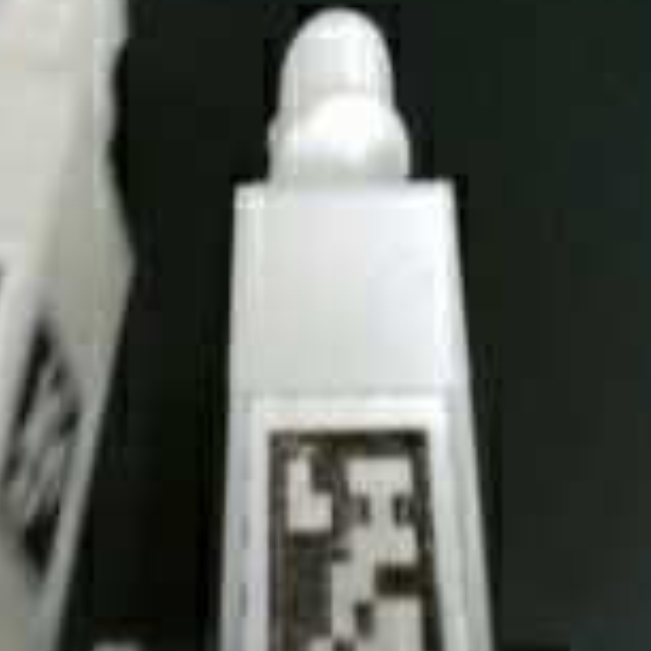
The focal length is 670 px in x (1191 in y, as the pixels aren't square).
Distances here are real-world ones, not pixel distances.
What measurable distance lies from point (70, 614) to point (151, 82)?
7.0 centimetres

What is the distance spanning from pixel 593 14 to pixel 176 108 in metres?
0.099

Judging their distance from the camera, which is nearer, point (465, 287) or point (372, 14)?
point (465, 287)

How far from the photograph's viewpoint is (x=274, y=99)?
153 mm

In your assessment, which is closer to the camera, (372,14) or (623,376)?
(623,376)

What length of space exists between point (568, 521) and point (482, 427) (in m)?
0.018

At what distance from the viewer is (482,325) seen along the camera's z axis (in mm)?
139

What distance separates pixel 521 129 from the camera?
0.153 m

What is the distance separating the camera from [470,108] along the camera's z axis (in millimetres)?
154

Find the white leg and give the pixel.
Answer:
[342, 402]

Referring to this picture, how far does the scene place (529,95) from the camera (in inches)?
6.12

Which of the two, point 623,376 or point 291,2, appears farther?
point 291,2

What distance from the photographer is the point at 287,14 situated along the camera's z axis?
16.0 cm

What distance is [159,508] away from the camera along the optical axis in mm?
125

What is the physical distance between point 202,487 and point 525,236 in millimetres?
74

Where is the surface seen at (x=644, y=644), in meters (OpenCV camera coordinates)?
(0.057, 0.032, 0.122)

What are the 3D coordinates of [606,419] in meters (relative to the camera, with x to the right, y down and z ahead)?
(0.055, 0.010, 0.134)

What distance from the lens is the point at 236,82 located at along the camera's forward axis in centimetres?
15.4
